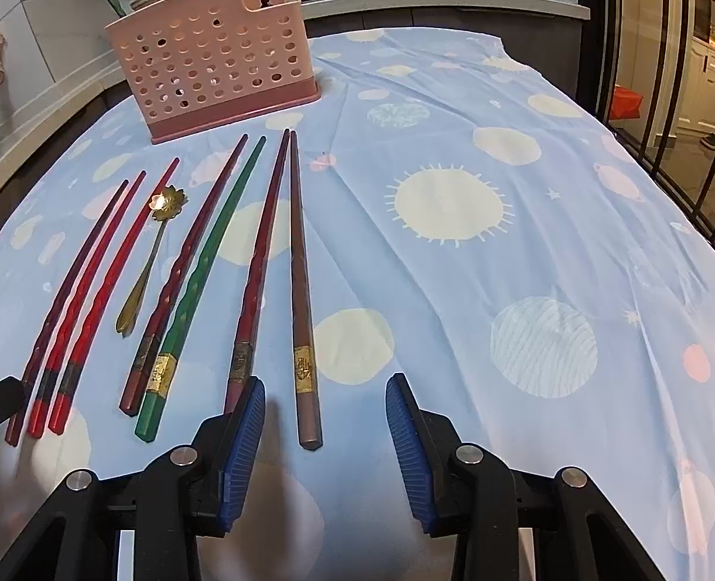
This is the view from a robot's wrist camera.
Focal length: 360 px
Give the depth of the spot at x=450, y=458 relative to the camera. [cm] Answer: 8 centimetres
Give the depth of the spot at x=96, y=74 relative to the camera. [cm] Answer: 73 centimetres
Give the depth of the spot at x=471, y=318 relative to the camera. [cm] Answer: 15 centimetres
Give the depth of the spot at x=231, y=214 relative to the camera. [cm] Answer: 21 centimetres
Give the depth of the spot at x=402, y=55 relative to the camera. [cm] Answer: 40 centimetres
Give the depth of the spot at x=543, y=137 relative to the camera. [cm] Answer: 24 centimetres
